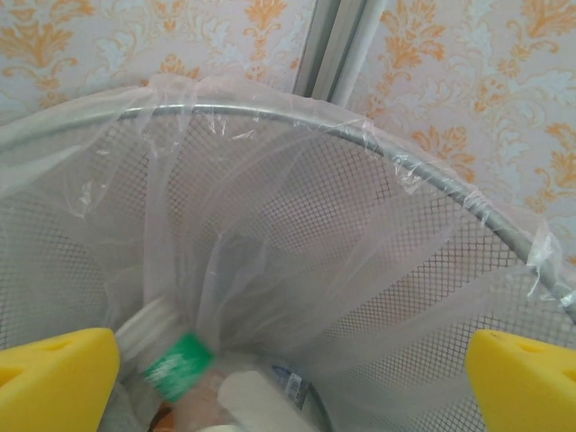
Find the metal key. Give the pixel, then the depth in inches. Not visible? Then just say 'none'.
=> none
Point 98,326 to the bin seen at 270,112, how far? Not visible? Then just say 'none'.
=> ~6.2 inches
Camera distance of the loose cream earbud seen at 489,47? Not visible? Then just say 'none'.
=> none
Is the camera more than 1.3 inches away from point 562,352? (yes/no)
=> Yes
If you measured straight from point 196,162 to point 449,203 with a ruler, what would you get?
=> ~4.8 inches
